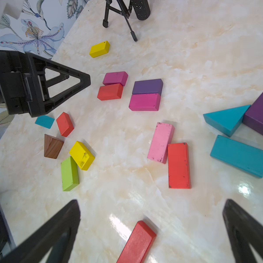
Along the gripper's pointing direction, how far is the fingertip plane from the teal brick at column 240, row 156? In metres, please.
approx. 0.09 m
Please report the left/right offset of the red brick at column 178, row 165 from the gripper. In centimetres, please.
4 cm right
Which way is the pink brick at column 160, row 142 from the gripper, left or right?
right
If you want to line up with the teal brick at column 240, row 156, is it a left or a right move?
right
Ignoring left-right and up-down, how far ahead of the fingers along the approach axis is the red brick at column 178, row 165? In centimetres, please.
approx. 11 cm
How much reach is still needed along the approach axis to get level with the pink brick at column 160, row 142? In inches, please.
approx. 6 in
